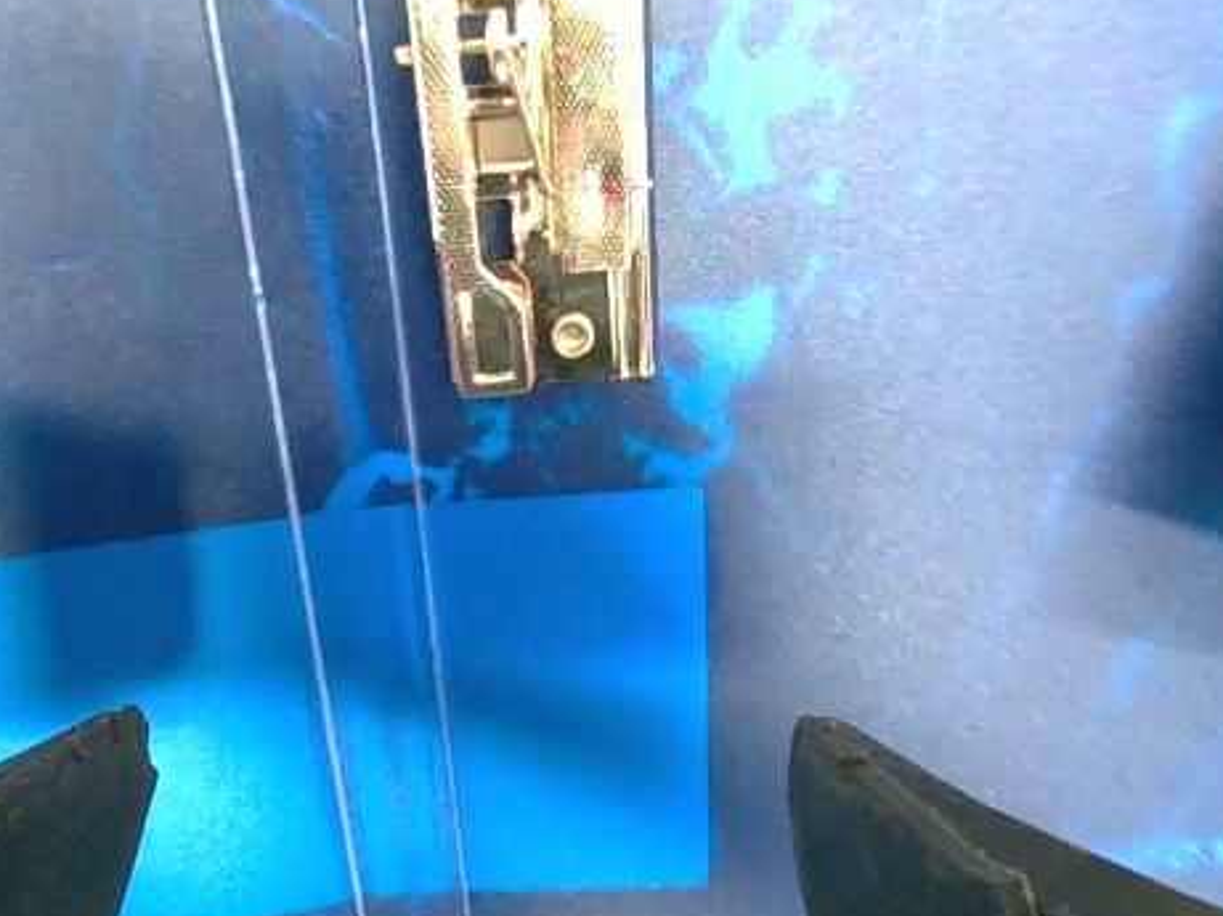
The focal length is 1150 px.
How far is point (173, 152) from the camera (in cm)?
14.9
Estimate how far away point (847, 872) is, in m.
0.123
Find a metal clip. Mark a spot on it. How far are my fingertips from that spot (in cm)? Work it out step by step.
Where the fingertips would meet: pixel (458, 743), depth ≈ 14.9 cm
Metal clip: pixel (529, 57), depth ≈ 14.2 cm
Forward = object depth - fingertip depth = 14.2 - 14.9 = -0.7 cm
Right of the fingertips ≈ 0.9 cm
Down from the fingertips ≈ -8.6 cm
Distance = sqrt(forward^2 + right^2 + down^2) = sqrt((-0.7)^2 + 0.9^2 + (-8.6)^2) = 8.7 cm
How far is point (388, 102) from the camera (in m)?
0.148
